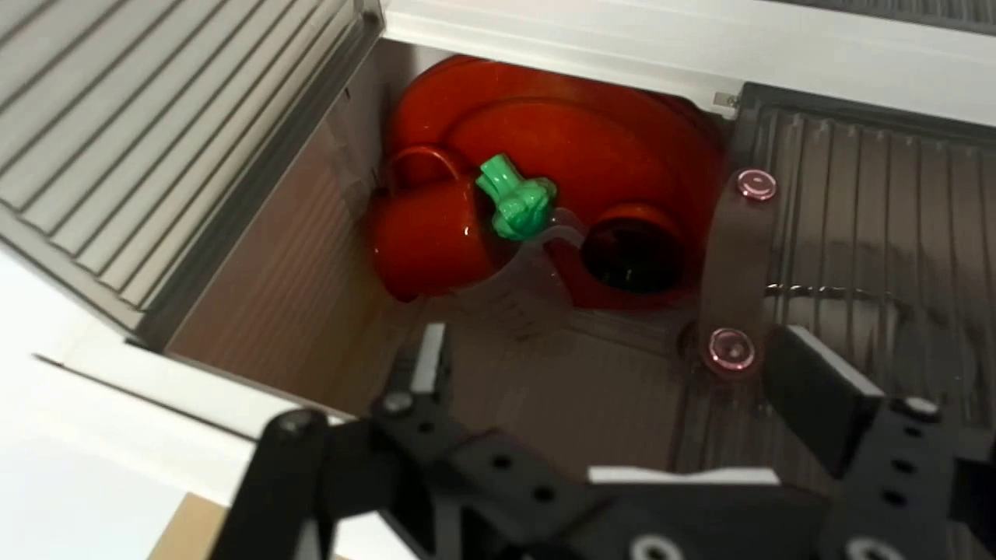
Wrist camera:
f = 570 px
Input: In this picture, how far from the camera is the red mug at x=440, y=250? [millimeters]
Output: 401 millimeters
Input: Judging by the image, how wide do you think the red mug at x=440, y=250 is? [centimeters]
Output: 9.0 centimeters
